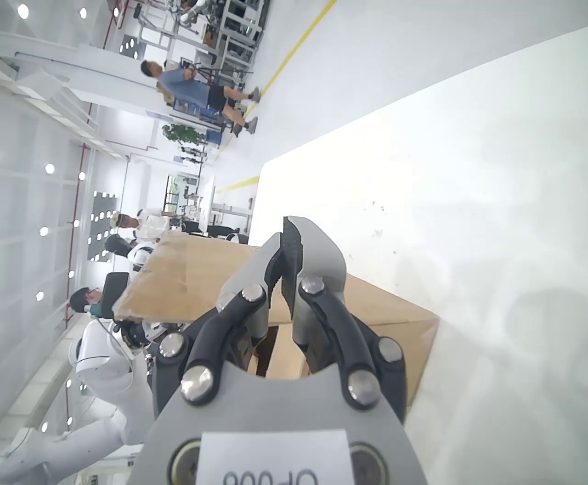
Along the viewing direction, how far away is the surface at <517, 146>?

6.6 inches.

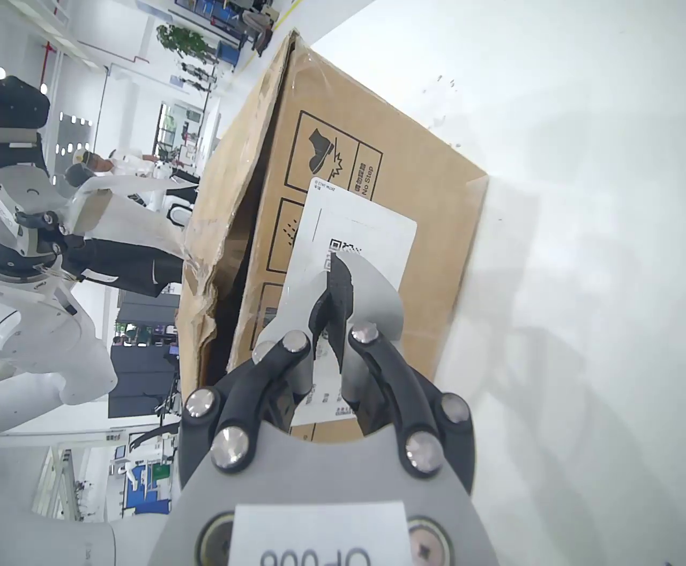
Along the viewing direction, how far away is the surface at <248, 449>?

2.1 inches.

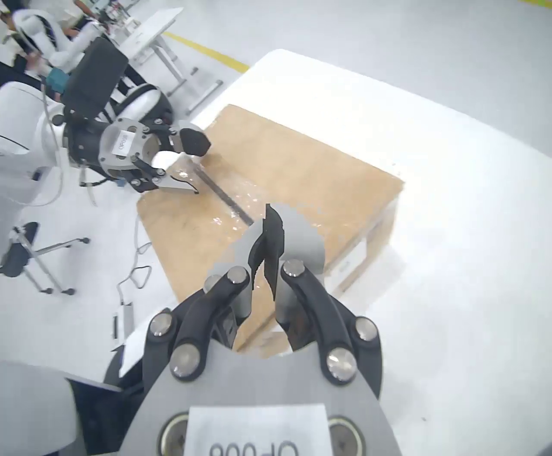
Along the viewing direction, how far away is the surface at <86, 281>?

61.7 inches.

